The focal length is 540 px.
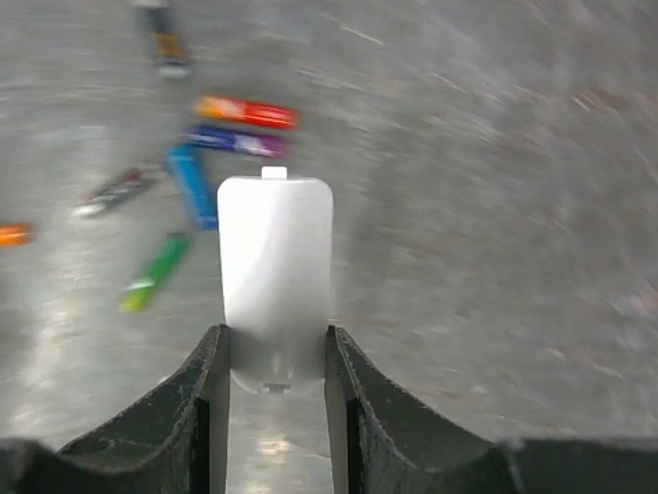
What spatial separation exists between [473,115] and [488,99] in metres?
0.011

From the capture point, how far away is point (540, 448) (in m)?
0.035

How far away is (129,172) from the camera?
10.12 inches

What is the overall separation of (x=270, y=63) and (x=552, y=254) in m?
0.170

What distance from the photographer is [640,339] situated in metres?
0.291

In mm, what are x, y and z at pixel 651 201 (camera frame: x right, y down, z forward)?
(164, -23, 288)

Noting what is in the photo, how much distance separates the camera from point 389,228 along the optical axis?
273mm

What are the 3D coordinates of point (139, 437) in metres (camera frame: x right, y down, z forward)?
(-0.027, 0.028, 0.075)

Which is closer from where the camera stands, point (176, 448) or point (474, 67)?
point (176, 448)

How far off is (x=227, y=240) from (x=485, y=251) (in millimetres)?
181

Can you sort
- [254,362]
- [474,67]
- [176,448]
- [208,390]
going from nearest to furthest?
[176,448], [208,390], [254,362], [474,67]

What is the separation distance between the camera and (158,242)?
10.25 inches

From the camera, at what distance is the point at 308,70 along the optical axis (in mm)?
266

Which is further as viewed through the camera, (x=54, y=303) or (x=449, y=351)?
(x=449, y=351)

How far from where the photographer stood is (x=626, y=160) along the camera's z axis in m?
0.286

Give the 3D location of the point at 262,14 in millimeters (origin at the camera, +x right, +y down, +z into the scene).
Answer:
(-32, -111, 262)

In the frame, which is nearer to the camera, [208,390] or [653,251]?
[208,390]

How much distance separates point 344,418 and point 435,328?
192 mm

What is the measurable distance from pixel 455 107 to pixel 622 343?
0.150 meters

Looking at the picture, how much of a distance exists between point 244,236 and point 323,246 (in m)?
0.019

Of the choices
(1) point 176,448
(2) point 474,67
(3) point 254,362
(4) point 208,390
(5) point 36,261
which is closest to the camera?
(1) point 176,448

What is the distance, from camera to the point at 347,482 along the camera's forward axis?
0.290 feet

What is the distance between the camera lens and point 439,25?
27.2 centimetres
